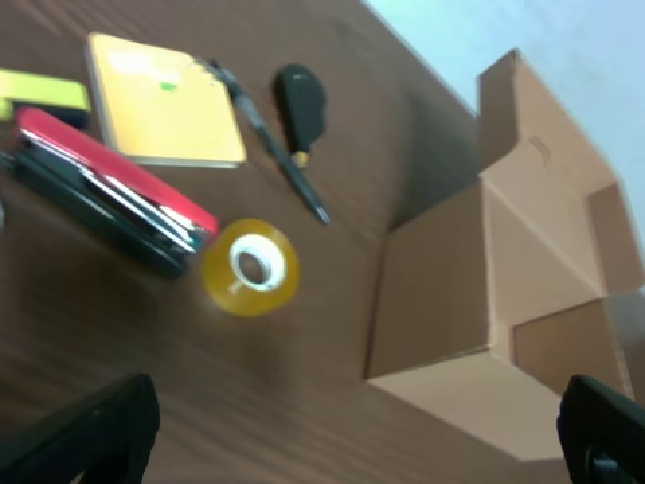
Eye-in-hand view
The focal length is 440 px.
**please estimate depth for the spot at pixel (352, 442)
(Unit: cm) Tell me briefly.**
Measured from the camera, the spot at pixel (352, 442) is 27.2cm away.

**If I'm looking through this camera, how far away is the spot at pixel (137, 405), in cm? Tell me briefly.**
The spot at pixel (137, 405) is at a depth of 9.1cm.

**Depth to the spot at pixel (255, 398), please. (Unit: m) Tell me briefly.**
From the lens, the spot at pixel (255, 398) is about 0.244m away.

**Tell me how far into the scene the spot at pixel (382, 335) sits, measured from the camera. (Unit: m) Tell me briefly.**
Relative to the camera, the spot at pixel (382, 335) sits at a depth of 0.308m.

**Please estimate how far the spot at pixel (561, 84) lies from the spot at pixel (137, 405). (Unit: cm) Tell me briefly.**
As the crow flies, the spot at pixel (561, 84) to the spot at pixel (137, 405) is 65.2cm.

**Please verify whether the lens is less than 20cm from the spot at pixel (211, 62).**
no

